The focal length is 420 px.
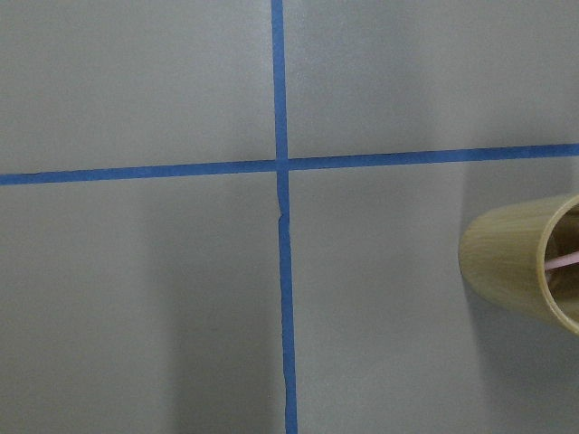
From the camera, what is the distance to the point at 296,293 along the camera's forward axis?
0.355 m

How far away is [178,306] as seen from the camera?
1.191ft

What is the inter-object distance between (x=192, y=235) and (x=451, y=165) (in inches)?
8.97

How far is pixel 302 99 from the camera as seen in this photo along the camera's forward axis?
1.179 ft

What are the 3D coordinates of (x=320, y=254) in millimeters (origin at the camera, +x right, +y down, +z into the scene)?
(25, 33, 354)

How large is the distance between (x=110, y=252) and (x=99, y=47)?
184 mm

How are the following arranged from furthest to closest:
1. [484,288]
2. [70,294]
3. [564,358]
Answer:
1. [70,294]
2. [564,358]
3. [484,288]

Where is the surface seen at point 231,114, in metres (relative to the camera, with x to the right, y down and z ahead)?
(-0.052, -0.088, 0.364)

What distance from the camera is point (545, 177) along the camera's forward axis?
0.342 meters

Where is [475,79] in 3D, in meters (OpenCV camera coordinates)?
(0.154, -0.114, 0.348)

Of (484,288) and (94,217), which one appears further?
(94,217)

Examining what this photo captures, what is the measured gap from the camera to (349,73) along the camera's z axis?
0.357m

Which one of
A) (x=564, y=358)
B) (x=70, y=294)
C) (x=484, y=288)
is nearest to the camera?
(x=484, y=288)

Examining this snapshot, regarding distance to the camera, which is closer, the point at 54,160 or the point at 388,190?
the point at 388,190

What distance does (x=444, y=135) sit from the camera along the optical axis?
1.145 feet

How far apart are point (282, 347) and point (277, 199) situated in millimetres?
126

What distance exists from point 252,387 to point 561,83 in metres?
0.361

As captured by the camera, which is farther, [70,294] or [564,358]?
[70,294]

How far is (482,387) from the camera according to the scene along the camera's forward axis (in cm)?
34.1

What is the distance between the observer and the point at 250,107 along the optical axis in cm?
36.3

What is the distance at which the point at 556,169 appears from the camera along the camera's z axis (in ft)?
1.119

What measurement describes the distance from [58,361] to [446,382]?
33.5 centimetres

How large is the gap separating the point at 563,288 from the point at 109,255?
368 millimetres
